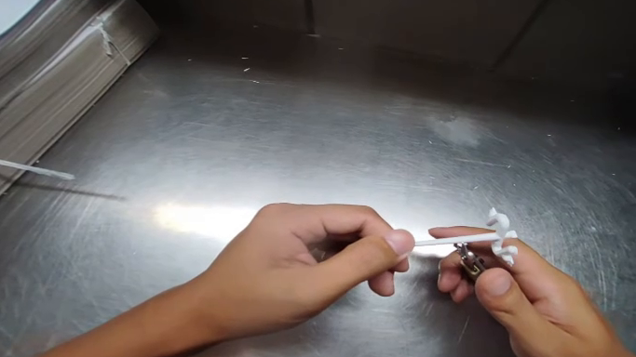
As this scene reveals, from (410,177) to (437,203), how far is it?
4.4cm

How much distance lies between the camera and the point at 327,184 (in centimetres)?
29.6

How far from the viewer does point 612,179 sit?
29.0cm

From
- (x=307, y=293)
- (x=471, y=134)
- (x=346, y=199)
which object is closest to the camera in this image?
(x=307, y=293)

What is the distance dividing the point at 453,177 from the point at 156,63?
38.3 centimetres

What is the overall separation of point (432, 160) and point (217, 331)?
0.265 m

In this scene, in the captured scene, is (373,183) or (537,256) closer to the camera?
(537,256)

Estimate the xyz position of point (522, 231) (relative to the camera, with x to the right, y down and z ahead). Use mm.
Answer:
(205, 70, 263)

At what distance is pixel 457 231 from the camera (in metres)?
0.190

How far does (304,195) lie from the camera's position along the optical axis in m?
0.291

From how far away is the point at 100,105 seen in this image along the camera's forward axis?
36.2 centimetres

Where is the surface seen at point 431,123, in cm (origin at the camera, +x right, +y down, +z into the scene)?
(13.4, -8.7, 33.4)

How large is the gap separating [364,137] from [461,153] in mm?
112

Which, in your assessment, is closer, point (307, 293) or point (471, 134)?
point (307, 293)

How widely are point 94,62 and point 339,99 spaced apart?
241 millimetres

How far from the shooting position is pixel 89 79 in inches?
13.56

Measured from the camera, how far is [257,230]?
0.153 meters

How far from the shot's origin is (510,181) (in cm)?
29.3

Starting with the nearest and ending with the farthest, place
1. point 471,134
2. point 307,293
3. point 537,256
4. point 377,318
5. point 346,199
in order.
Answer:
point 307,293 < point 537,256 < point 377,318 < point 346,199 < point 471,134

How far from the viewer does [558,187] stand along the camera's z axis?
289mm

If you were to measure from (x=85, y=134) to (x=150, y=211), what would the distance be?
133 mm

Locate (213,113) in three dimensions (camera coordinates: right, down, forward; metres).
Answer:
(-0.108, -0.092, 0.347)

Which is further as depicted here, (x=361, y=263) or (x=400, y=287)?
(x=400, y=287)
